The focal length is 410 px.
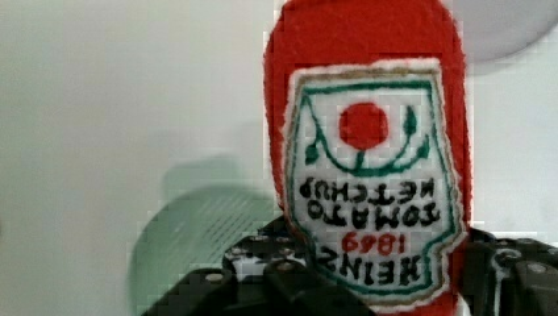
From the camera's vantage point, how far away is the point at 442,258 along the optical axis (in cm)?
12.7
